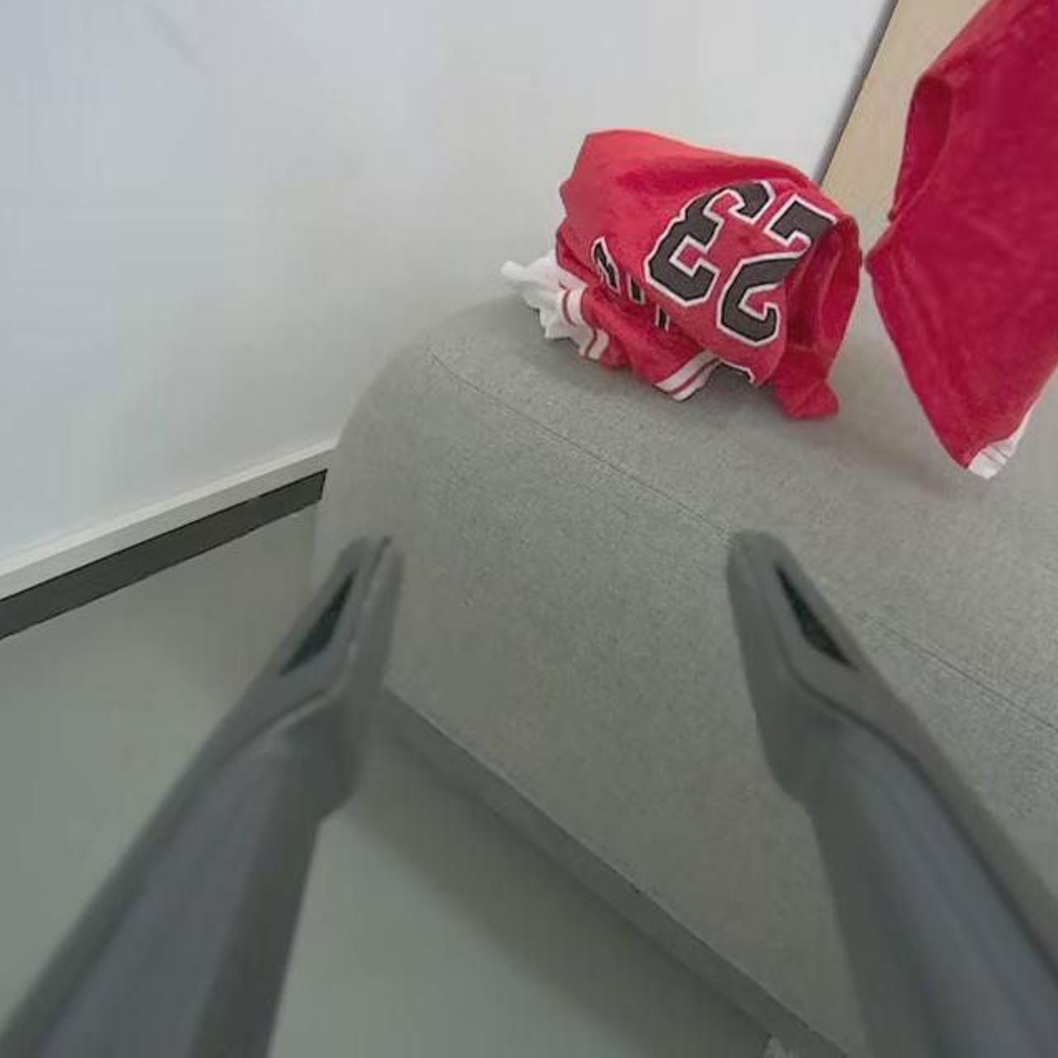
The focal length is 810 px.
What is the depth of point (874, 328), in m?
0.57
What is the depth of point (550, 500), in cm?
43.0
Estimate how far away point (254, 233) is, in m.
0.62
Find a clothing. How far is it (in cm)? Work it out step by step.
Location: (695, 279)
Endpoints: (557, 242), (851, 307)
Span in the image = sqrt((851 - 557)^2 + (307 - 242)^2) = 301 px
Physical span: about 16.8 cm
Distance from the camera = focal length * physical span / span in the image = 810 * 16.8 / 301 = 45.2 cm
